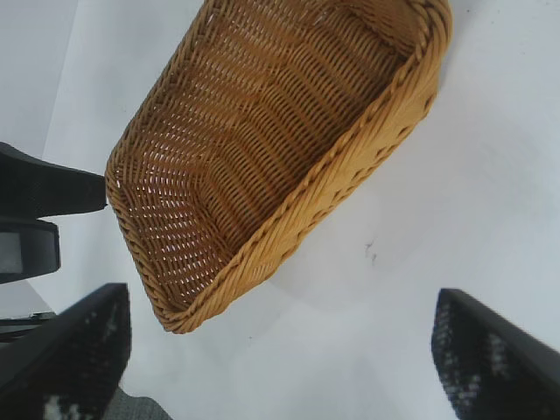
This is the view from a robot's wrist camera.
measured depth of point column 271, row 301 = 36.6 centimetres
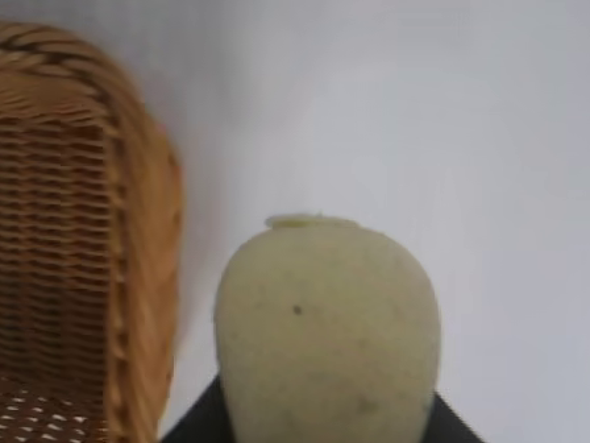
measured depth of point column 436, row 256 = 26.3 centimetres
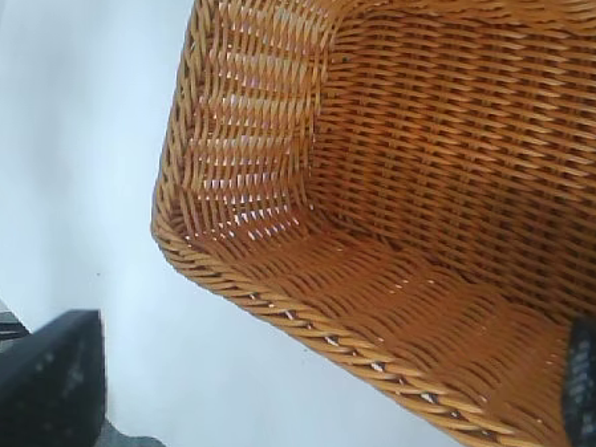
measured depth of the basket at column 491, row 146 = 30.5 centimetres
